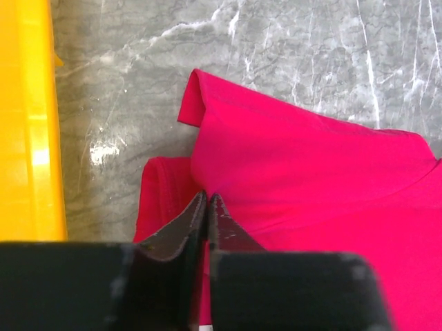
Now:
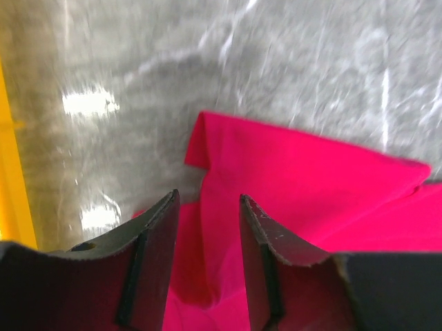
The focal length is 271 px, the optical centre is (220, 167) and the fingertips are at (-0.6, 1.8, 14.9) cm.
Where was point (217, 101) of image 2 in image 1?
[228, 65]
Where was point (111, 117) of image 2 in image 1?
[136, 72]
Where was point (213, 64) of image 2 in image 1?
[223, 34]
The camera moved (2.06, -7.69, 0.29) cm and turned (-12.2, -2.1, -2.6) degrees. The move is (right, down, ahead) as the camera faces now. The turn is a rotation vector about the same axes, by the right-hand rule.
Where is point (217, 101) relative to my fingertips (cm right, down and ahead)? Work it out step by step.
Match in image 1: (228, 65)
Lens distortion: small
Corrected for the turn = (228, 65) rotated by (12.2, 2.1, 2.6) degrees = (246, -7)
Shift in y = -7 - 101 = -108 px
Pixels from centre = -7 - 167 = -174 px
Depth = (focal length * move down - pixels from centre * move ahead) / shift = (271 * (-7.69) - (-174) * 0.29) / (-108) = (-2083.99 - (-50.46)) / (-108) = -2033.53 / (-108) = 18.8 cm
Right of the camera = (x - centre x) * depth / focal length = (217 - 220) * 18.8 / 271 = -0.2 cm
Down from the camera = (y - centre y) * depth / focal length = (101 - 167) * 18.8 / 271 = -4.6 cm
Offset = (right, down, depth) - fingertips = (-0.2, -4.6, 18.8) - (-0.6, 1.8, 14.9) = (0.4, -6.4, 3.9) cm
Between the fingers? no
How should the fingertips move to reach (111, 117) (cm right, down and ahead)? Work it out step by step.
Match in image 1: (136, 72)
Lens distortion: small
Corrected for the turn = (136, 72) rotated by (12.2, 2.1, 2.6) degrees = (145, -2)
Shift in y = -2 - 117 = -119 px
Pixels from centre = -2 - 167 = -169 px
Depth = (focal length * move down - pixels from centre * move ahead) / shift = (271 * (-7.69) - (-169) * 0.29) / (-119) = (-2083.99 - (-49.01)) / (-119) = -2034.98 / (-119) = 17.1 cm
Right of the camera = (x - centre x) * depth / focal length = (111 - 220) * 17.1 / 271 = -6.9 cm
Down from the camera = (y - centre y) * depth / focal length = (117 - 167) * 17.1 / 271 = -3.2 cm
Offset = (right, down, depth) - fingertips = (-6.9, -3.2, 17.1) - (-0.6, 1.8, 14.9) = (-6.3, -5.0, 2.2) cm
Between the fingers? no
